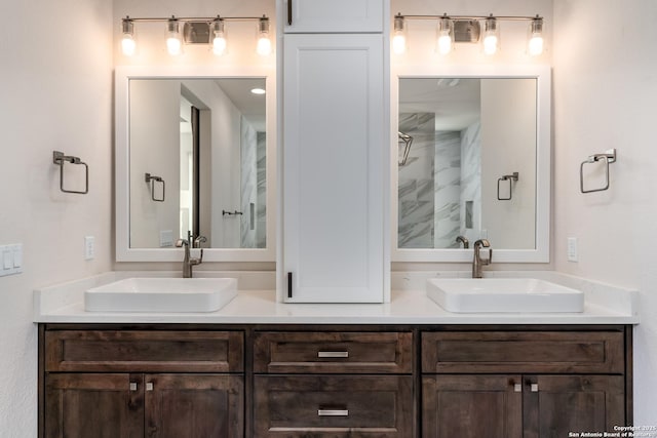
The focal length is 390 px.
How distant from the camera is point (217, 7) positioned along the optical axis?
6.88 ft

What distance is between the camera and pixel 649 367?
1442mm

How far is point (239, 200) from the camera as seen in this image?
82.4 inches

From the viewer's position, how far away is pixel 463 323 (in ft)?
4.95

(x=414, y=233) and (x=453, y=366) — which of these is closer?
(x=453, y=366)

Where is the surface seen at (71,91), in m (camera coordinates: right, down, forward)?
(-1.15, -0.57, 1.74)

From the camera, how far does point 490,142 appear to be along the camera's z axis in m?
2.08

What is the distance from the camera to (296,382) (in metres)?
1.51

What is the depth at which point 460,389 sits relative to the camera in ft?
4.93

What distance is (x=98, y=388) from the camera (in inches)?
59.7

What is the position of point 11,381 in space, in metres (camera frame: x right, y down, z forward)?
(-1.15, 0.59, 1.41)

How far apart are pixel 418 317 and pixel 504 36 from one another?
1607mm

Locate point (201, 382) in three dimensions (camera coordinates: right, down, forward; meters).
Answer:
(-0.49, 0.64, 1.51)

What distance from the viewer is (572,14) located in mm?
1909

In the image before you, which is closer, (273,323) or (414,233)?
(273,323)

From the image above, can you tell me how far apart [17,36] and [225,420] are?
64.6 inches

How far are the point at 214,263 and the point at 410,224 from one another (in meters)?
1.08

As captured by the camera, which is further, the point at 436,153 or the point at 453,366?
the point at 436,153

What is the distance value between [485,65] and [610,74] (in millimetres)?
616

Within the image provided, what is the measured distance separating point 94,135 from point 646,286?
98.2 inches

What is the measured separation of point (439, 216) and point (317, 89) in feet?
3.01
